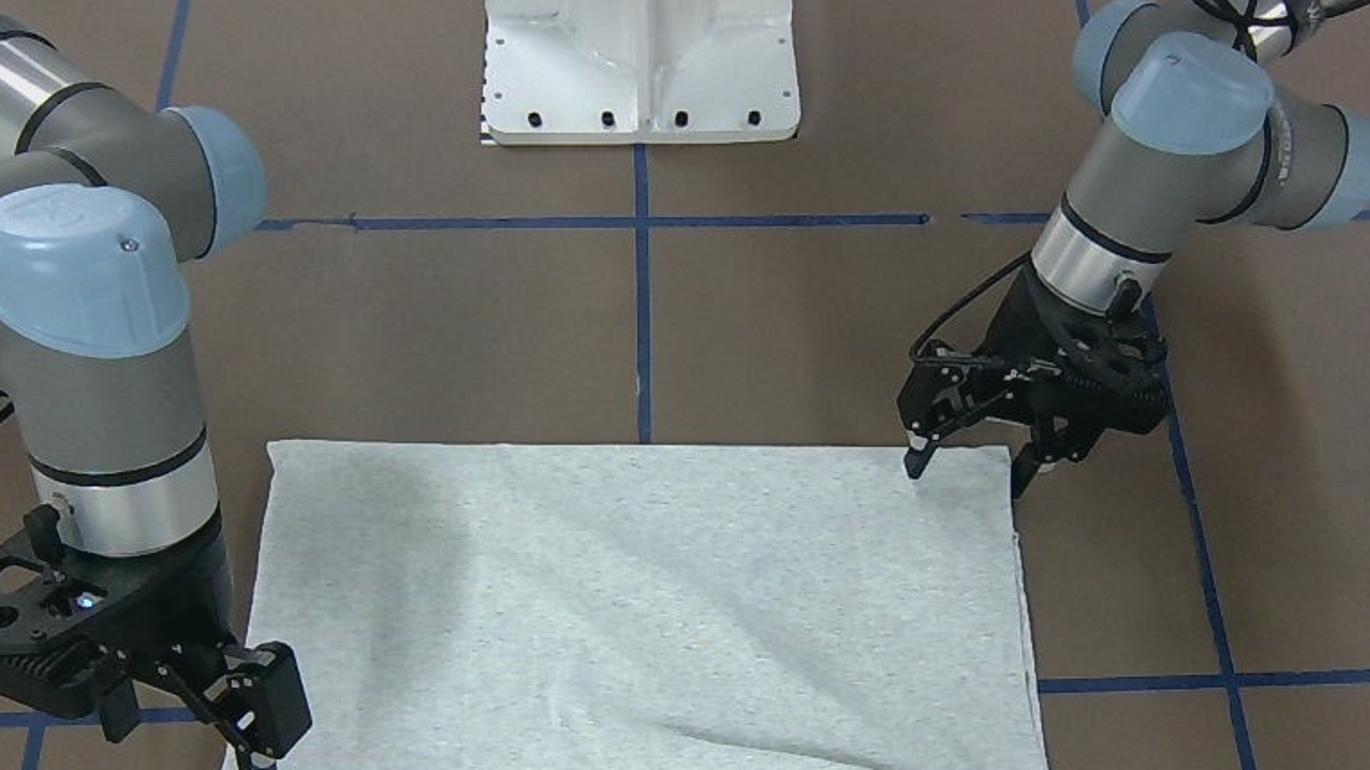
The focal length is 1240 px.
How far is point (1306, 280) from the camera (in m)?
1.01
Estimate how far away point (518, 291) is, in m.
0.97
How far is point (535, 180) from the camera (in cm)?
101.4
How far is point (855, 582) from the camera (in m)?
0.87
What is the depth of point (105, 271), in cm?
49.2
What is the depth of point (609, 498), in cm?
88.2
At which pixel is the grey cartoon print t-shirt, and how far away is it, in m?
(589, 717), 0.809 m
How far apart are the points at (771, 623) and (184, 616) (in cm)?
38.2
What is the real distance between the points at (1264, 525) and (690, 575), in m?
0.43
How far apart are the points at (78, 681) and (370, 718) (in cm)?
28.5
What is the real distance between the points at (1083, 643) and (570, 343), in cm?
43.8
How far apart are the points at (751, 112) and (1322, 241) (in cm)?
48.3
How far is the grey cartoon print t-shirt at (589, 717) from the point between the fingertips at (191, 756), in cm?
23.9
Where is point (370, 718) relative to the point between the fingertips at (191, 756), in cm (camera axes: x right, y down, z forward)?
6.9, -0.5, 10.9
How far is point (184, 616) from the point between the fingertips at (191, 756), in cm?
13.6
